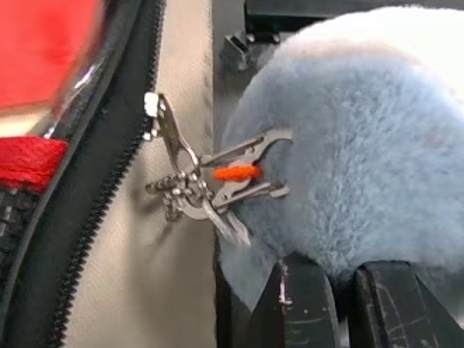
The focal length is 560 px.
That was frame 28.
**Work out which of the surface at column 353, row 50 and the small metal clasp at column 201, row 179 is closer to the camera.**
Should be the surface at column 353, row 50.

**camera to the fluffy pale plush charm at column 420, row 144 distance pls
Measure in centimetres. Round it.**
That's 9cm.

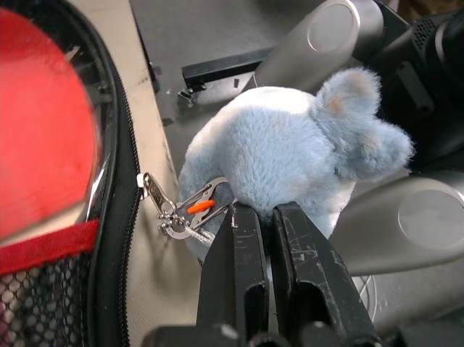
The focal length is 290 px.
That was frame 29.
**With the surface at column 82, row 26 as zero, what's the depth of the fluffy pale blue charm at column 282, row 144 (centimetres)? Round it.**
Just about -6cm.

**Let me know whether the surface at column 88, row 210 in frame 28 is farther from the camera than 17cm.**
No.

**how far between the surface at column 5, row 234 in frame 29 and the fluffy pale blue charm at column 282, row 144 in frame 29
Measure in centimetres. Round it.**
About 13cm, straight-line.

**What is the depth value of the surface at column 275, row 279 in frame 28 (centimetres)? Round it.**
About 8cm.

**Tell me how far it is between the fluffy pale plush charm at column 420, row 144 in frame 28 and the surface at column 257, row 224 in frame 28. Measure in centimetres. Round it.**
It's about 3cm.

